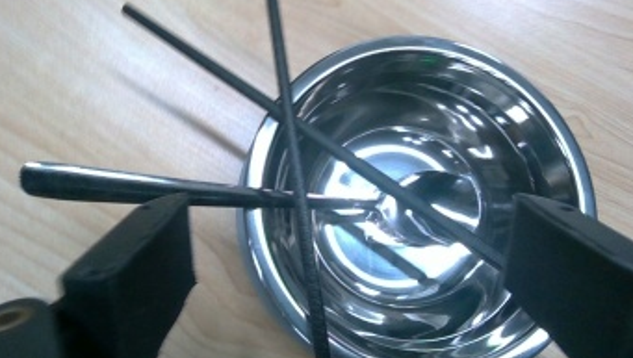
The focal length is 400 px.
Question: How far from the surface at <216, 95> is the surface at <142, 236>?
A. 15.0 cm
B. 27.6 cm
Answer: A. 15.0 cm

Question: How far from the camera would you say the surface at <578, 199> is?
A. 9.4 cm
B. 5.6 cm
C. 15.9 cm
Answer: C. 15.9 cm

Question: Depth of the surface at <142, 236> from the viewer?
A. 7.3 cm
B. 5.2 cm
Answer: A. 7.3 cm

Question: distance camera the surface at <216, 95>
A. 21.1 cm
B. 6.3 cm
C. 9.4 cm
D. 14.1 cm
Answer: A. 21.1 cm

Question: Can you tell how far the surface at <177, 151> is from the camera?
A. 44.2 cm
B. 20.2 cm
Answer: B. 20.2 cm

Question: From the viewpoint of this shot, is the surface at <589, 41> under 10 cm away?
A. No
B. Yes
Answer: A. No

